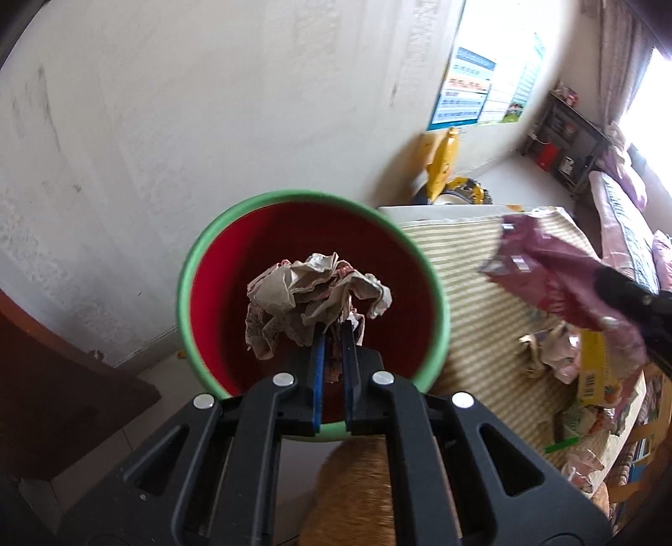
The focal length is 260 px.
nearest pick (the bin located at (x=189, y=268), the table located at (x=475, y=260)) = The bin
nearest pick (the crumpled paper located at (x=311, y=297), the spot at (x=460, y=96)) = The crumpled paper located at (x=311, y=297)
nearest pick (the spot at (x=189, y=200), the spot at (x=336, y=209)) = The spot at (x=336, y=209)
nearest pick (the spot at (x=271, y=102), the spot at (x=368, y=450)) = The spot at (x=368, y=450)
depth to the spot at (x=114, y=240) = 29.2 centimetres
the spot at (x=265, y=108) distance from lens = 32.8 centimetres
